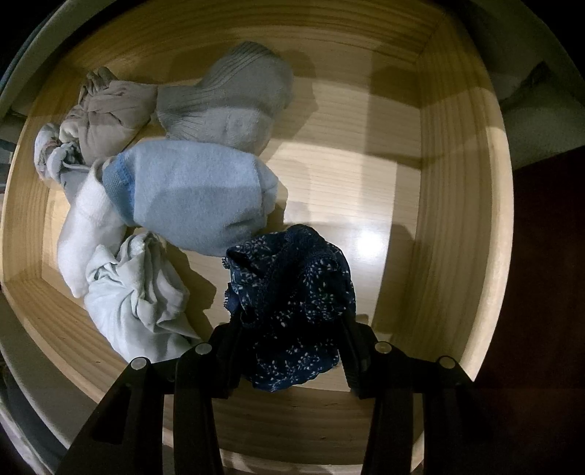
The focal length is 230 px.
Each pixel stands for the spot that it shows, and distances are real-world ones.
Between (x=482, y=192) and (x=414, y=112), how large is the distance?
0.333 ft

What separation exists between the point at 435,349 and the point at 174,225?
141mm

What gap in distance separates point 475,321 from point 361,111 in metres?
0.146

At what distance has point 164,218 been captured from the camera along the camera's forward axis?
0.096 m

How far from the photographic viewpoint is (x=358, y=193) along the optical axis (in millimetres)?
137

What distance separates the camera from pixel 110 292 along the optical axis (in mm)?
99

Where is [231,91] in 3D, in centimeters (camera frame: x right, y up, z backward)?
(-3.3, 8.8, -10.2)

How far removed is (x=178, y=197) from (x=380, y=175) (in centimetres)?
12.1

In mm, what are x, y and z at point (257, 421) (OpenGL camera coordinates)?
(-19, -96, -96)

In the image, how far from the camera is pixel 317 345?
0.294ft

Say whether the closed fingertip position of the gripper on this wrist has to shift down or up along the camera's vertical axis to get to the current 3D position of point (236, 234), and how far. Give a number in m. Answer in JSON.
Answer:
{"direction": "up", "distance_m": 0.043}

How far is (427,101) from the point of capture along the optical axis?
11.7cm

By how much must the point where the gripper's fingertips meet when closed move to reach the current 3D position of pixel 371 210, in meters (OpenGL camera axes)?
(0.050, 0.060, -0.007)

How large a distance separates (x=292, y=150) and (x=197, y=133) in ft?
0.205

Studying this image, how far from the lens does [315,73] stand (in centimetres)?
13.5

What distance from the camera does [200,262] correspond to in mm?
144

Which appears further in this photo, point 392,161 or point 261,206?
point 392,161

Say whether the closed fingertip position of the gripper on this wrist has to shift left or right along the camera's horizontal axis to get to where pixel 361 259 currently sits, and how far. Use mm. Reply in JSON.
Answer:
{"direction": "right", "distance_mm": 43}

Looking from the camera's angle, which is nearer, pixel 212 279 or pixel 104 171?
pixel 104 171

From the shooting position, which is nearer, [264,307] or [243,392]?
[264,307]

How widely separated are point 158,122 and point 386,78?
7.30 inches

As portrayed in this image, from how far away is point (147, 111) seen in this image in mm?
124

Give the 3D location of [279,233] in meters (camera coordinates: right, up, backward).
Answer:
(-0.006, 0.007, -0.106)

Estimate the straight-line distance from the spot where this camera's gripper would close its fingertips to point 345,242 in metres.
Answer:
0.052

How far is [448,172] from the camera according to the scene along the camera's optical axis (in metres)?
0.099
